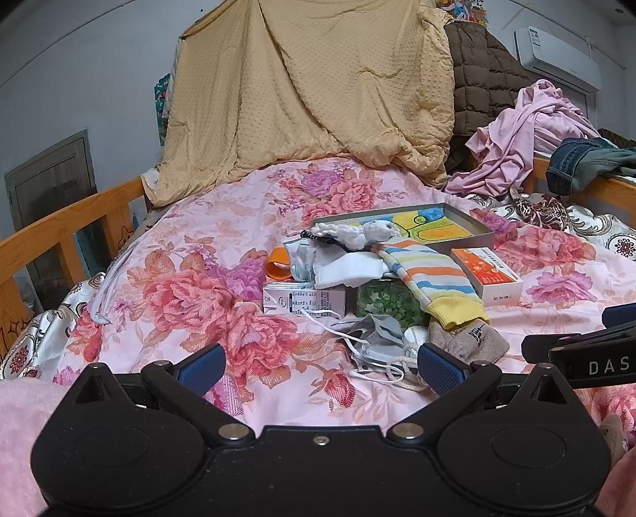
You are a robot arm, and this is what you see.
What's the spatial distance between the spot at pixel (x=229, y=297) and the spot at pixel (x=486, y=315)? Give it in m. Digits only.
=> 0.347
Determine whether the spot at pixel (x=216, y=69) is positioned at a distance of less than 0.8 metres from the camera.
=> Nope
Need depth of the spot at pixel (x=279, y=144) from the camera. Give it in m. Digits only.
=> 0.947
Verify: the spot at pixel (x=229, y=297) has smaller depth from the camera than the spot at pixel (x=192, y=142).
=> Yep
